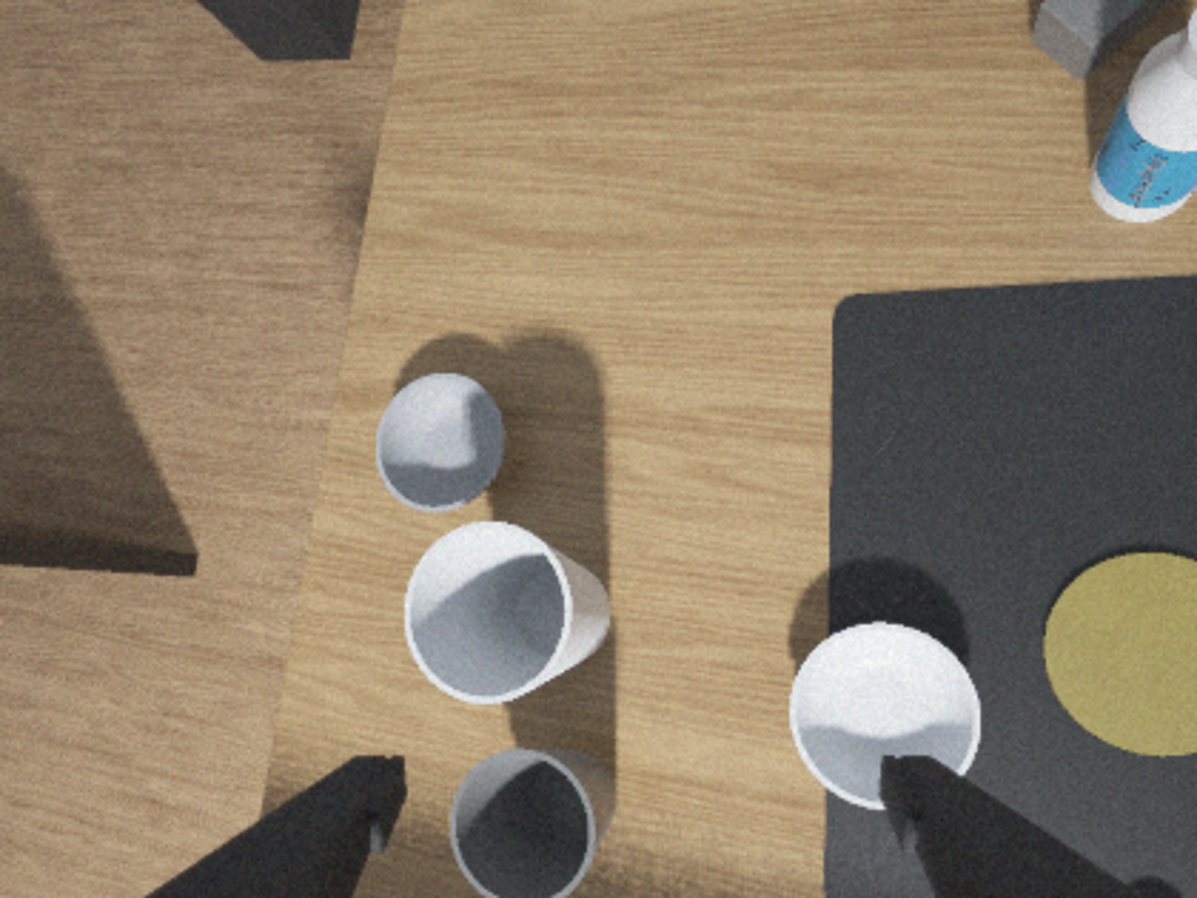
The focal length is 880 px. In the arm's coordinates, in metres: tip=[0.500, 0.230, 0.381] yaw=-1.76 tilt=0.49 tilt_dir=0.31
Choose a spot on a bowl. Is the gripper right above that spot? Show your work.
Bowl: at (882, 708)
Going straight down, the gripper lands at: (793, 672)
Error right in the image ≈ 0.044 m
Error up in the image ≈ -0.017 m
Image right, in the arm's axes = (cos(yaw), sin(yaw)) = (cos(-1.76), sin(-1.76)) = (-0.188, -0.982)
Image up, in the arm's axes = (-sin(yaw), cos(yaw)) = (0.982, -0.188)
Move = error right × image right + error up × image up = 0.044 × (-0.188, -0.982) + (-0.017) × (0.982, -0.188) = (-0.025, -0.040) m
Goal = tip + move = (0.500, 0.230) + (-0.025, -0.040) = (0.475, 0.190) m
Distance to move = √((-0.025)² + (-0.040)²) = 0.047 m
Lined up (within 0.02 m)? 0.047 ≥ 0.02, so no
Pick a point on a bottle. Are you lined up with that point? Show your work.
Bottle: at (1184, 106)
Going straight down, the gripper lands at: (793, 672)
Error right in the image ≈ 0.168 m
Error up in the image ≈ 0.232 m
Image right, in the arm's axes = (cos(yaw), sin(yaw)) = (cos(-1.76), sin(-1.76)) = (-0.188, -0.982)
Image up, in the arm's axes = (-sin(yaw), cos(yaw)) = (0.982, -0.188)
Move = error right × image right + error up × image up = 0.168 × (-0.188, -0.982) + 0.232 × (0.982, -0.188) = (0.196, -0.209) m
Goal = tip + move = (0.500, 0.230) + (0.196, -0.209) = (0.696, 0.021) m
Distance to move = √(0.196² + (-0.209)²) = 0.287 m
Lined up (within 0.02 m)? 0.287 ≥ 0.02, so no
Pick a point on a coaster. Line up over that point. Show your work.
Coaster: at (1155, 654)
Going straight down, the gripper lands at: (793, 672)
Error right in the image ≈ 0.168 m
Error up in the image ≈ 0.010 m
Image right, in the arm's axes = (cos(yaw), sin(yaw)) = (cos(-1.76), sin(-1.76)) = (-0.188, -0.982)
Image up, in the arm's axes = (-sin(yaw), cos(yaw)) = (0.982, -0.188)
Move = error right × image right + error up × image up = 0.168 × (-0.188, -0.982) + 0.010 × (0.982, -0.188) = (-0.022, -0.167) m
Goal = tip + move = (0.500, 0.230) + (-0.022, -0.167) = (0.478, 0.063) m
Distance to move = √((-0.022)² + (-0.167)²) = 0.168 m
Lined up before the move (within 0.02 m)? 0.168 ≥ 0.02, so no
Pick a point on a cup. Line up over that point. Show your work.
Cup: at (500, 614)
Going straight down, the gripper lands at: (793, 672)
Error right in the image ≈ -0.157 m
Error up in the image ≈ 0.031 m
Image right, in the arm's axes = (cos(yaw), sin(yaw)) = (cos(-1.76), sin(-1.76)) = (-0.188, -0.982)
Image up, in the arm's axes = (-sin(yaw), cos(yaw)) = (0.982, -0.188)
Move = error right × image right + error up × image up = -0.157 × (-0.188, -0.982) + 0.031 × (0.982, -0.188) = (0.060, 0.148) m
Goal = tip + move = (0.500, 0.230) + (0.060, 0.148) = (0.560, 0.378) m
Distance to move = √(0.060² + 0.148²) = 0.160 m
Lined up before the move (within 0.02 m)? 0.160 ≥ 0.02, so no
